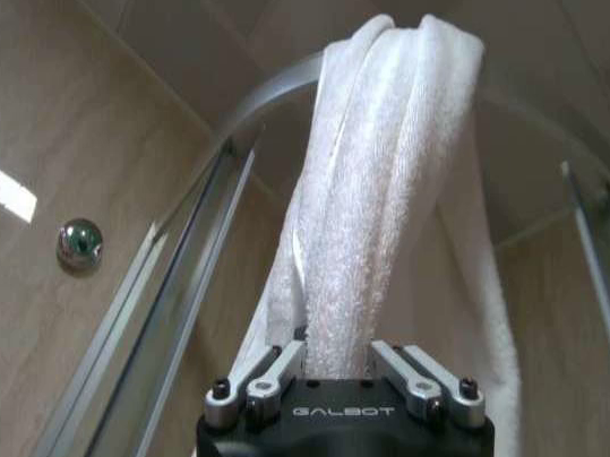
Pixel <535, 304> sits 978 millimeters from the camera.
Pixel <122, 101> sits 1027 millimeters from the camera.
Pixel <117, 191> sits 950 millimeters from the camera.
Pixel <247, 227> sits 1161 millimeters from the camera.
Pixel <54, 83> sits 925 millimeters from the camera.
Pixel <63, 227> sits 844 millimeters from the camera.
